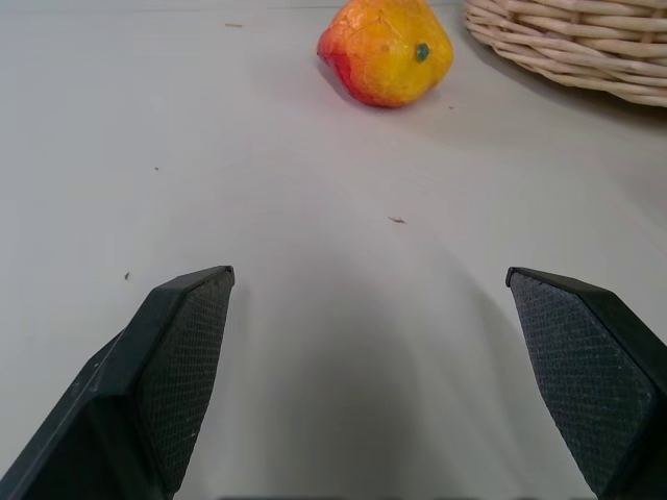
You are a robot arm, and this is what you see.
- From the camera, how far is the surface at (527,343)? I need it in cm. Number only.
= 9.6
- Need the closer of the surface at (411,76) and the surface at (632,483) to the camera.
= surface at (632,483)
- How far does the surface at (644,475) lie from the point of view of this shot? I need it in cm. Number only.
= 6.0
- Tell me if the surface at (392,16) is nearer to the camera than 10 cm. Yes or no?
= No
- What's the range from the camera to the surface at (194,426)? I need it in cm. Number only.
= 7.7
